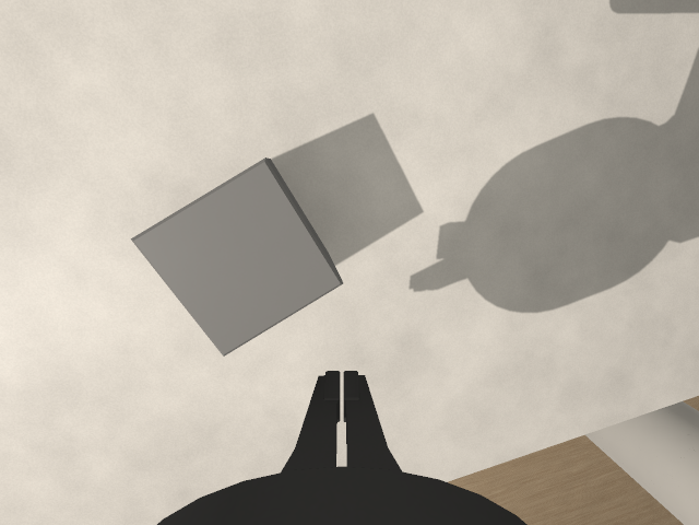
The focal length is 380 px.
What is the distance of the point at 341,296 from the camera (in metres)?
0.185

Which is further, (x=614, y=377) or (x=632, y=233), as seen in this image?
(x=614, y=377)

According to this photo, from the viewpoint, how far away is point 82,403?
0.177 m

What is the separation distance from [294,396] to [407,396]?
0.198ft

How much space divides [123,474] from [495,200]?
227mm

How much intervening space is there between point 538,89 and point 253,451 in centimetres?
22.5

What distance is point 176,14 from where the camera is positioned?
0.477 ft

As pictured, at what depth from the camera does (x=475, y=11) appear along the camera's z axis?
163mm

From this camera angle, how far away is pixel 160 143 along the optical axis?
0.156 metres

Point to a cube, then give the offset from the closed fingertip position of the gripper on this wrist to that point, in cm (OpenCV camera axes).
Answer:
(240, 257), offset (-3.2, -4.4, -1.3)

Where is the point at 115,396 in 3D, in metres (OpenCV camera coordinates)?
(-0.110, 0.063, 0.179)

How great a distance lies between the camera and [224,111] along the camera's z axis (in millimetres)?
156

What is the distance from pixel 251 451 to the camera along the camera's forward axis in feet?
0.650

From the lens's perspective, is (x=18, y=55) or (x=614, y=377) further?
(x=614, y=377)

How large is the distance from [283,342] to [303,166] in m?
0.084

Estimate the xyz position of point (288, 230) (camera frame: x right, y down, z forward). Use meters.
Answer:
(-0.020, -0.010, 0.124)

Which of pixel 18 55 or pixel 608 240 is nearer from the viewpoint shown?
pixel 18 55

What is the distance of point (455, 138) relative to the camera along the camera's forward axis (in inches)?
6.88
